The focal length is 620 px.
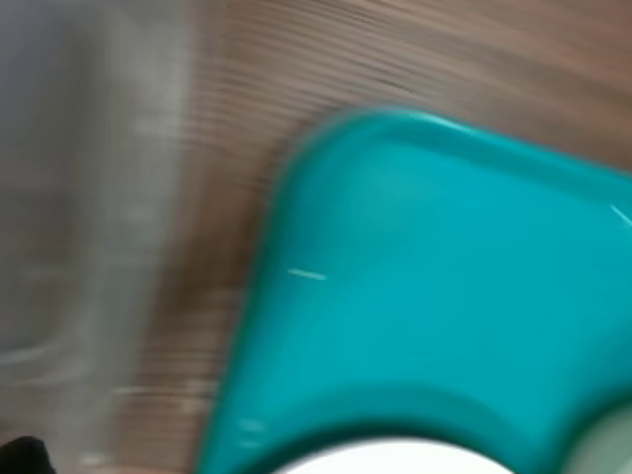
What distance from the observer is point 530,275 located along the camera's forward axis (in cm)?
27.8

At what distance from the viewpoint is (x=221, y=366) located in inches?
10.63

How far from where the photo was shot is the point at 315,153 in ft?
0.842

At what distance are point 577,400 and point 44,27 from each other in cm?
28.4

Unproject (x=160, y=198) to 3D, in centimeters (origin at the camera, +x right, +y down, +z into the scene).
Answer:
(-6.1, -1.5, 25.1)

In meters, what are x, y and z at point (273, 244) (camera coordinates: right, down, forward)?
(-0.018, 0.003, 0.262)

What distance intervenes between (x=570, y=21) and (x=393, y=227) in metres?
0.116

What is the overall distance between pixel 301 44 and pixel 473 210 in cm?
10.1

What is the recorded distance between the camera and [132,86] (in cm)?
24.1

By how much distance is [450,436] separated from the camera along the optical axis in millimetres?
289

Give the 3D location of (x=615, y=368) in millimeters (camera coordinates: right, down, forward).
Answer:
(148, 65, 294)

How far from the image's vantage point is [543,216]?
0.274 metres

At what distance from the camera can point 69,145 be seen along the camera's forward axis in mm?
242

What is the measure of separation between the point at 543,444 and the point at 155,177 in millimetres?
222

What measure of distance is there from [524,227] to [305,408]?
0.419 ft

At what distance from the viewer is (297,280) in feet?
0.866

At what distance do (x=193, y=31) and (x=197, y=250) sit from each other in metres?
0.086

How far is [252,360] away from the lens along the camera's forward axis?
0.266 m

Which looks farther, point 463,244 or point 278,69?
point 463,244

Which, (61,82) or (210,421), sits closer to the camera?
(61,82)
